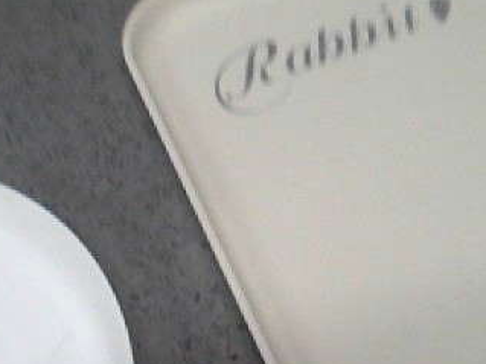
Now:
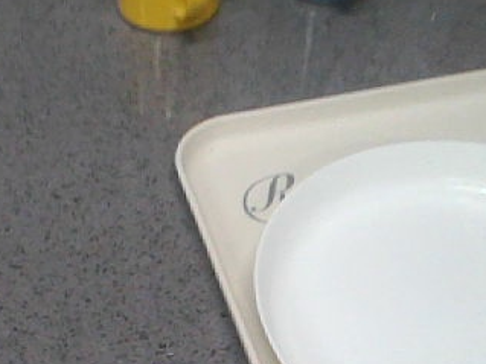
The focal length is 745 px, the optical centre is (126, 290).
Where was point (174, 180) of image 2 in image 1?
[126, 75]
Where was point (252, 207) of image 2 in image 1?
[227, 95]
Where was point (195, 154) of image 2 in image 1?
[149, 37]
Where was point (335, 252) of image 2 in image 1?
[334, 143]
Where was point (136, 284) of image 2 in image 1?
[95, 223]
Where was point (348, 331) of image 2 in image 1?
[358, 251]
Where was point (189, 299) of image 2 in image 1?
[162, 234]
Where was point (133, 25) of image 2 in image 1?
out of view
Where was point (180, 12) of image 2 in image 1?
out of view
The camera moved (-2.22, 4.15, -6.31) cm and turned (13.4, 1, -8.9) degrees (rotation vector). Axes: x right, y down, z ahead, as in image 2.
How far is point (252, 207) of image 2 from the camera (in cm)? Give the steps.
In image 1: (227, 95)
Lens distortion: small
Corrected for the turn = (227, 95) rotated by (-13.4, -1, 8.9) degrees = (226, 289)
Shift in y = 289 − 207 = 82 px
Pixels from centre = 289 − 290 = -1 px
Depth = (focal length × move down − pixels from centre × move ahead) ÷ shift = (745 × 4.15 − (-1) × (-6.31)) ÷ 82 = (3091.75 − 6.31) ÷ 82 = 3085.44 ÷ 82 = 37.6 cm
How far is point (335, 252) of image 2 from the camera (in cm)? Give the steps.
In image 1: (334, 143)
Lens distortion: small
Corrected for the turn = (334, 143) rotated by (-13.4, -1, 8.9) degrees = (324, 351)
Shift in y = 351 − 252 = 99 px
Pixels from centre = 351 − 290 = 61 px
Depth = (focal length × move down − pixels from centre × move ahead) ÷ shift = (745 × 4.15 − 61 × (-6.31)) ÷ 99 = (3091.75 − (-384.91)) ÷ 99 = 3476.66 ÷ 99 = 35.1 cm
